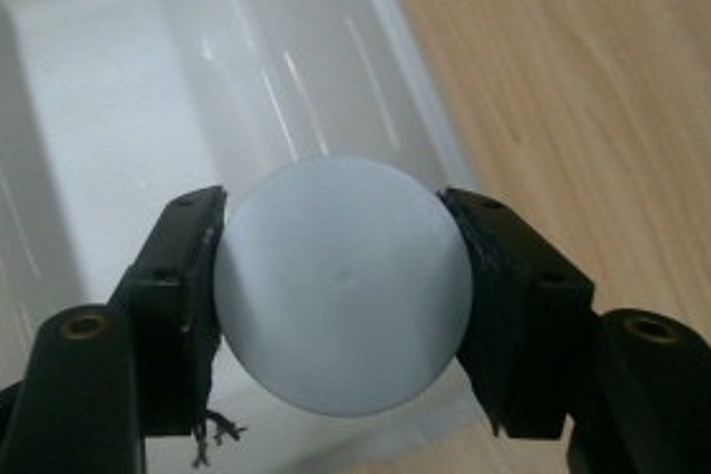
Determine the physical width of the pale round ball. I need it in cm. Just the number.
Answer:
4.0
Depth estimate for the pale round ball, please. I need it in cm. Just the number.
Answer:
8.5
